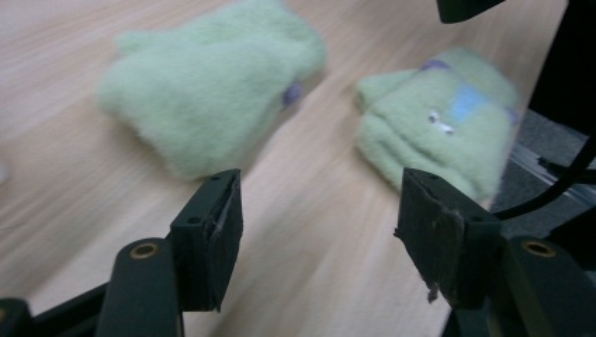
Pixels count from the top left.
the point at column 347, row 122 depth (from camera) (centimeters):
17
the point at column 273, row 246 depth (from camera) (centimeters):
13
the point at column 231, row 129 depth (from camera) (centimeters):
12
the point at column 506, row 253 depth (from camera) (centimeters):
6
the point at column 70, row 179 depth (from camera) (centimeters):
12
